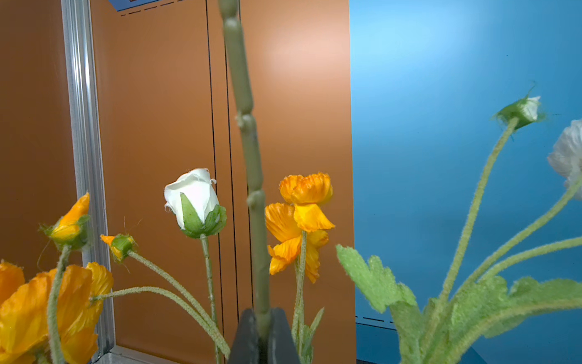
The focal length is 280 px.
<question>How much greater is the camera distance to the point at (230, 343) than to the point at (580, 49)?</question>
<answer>21.3 centimeters</answer>
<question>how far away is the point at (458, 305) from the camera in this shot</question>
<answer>16.1 centimeters</answer>
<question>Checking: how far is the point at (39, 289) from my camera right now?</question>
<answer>12.8 centimeters</answer>
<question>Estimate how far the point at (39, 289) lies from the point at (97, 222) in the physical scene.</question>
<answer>64.2 centimeters</answer>
